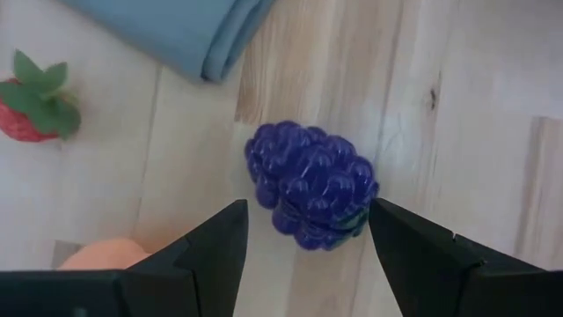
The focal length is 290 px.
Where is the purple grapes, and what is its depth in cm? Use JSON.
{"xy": [312, 186], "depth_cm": 10.7}
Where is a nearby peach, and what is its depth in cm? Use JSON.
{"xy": [106, 254], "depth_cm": 13.1}
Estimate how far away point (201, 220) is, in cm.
15.3
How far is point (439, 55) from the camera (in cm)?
15.0
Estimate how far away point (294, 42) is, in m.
0.152
